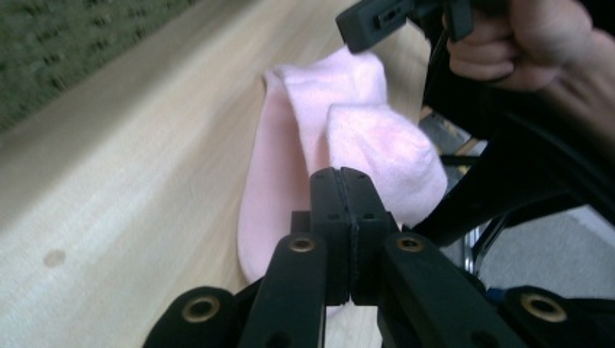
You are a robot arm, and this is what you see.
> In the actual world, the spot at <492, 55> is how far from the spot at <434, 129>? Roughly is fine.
A straight line from the spot at <492, 55> to the spot at <434, 129> would be 55 inches long.
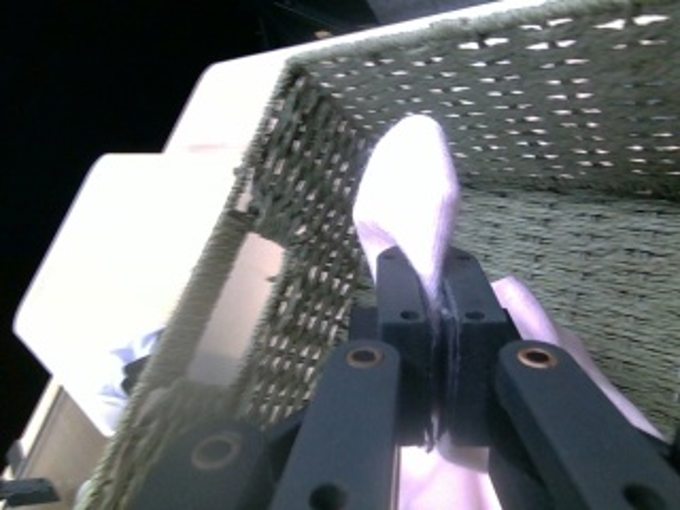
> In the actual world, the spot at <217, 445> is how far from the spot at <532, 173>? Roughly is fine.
A straight line from the spot at <217, 445> to the spot at <532, 173> would be 9 inches long.
